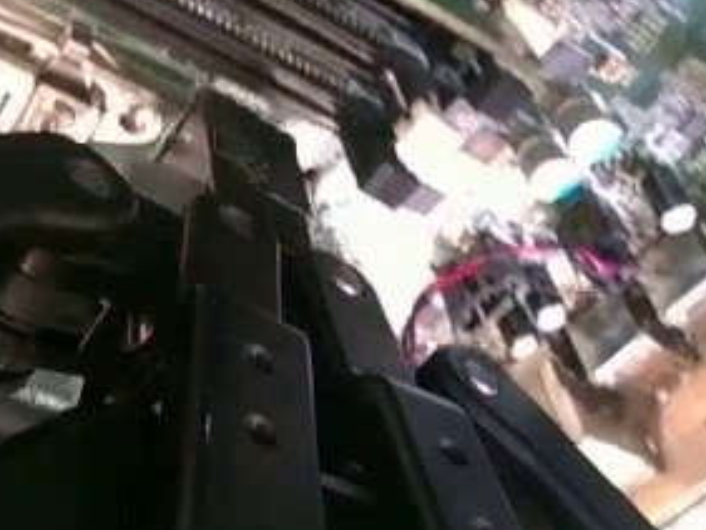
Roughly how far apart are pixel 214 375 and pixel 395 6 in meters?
0.08

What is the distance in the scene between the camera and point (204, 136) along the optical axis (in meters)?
0.14

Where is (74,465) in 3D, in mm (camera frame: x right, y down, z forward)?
(-22, 16, 78)

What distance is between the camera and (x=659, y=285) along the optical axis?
19.2cm

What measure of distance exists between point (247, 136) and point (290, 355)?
2.21 inches

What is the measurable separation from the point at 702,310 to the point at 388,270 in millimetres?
56

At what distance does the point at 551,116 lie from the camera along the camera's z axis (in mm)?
173

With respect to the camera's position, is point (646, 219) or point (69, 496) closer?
point (69, 496)

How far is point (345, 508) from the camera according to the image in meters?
0.09

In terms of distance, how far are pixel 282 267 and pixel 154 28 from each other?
0.162 feet

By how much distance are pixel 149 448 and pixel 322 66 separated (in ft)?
0.29

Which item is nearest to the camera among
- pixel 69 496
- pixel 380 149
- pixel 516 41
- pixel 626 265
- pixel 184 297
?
pixel 69 496

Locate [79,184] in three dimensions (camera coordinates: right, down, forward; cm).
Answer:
(-3.0, -0.9, 10.5)

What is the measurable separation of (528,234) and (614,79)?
3.4 centimetres

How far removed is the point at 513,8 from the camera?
0.457 ft

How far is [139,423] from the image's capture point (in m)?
0.09

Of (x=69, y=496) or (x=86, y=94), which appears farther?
(x=86, y=94)

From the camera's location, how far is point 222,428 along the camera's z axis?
0.08m

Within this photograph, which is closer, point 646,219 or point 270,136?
point 270,136

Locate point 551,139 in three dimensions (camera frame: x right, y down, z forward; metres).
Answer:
(0.033, -0.021, 0.172)

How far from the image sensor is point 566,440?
0.12m

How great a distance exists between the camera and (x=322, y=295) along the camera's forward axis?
0.12m

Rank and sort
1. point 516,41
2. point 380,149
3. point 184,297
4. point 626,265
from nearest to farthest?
point 184,297
point 516,41
point 380,149
point 626,265
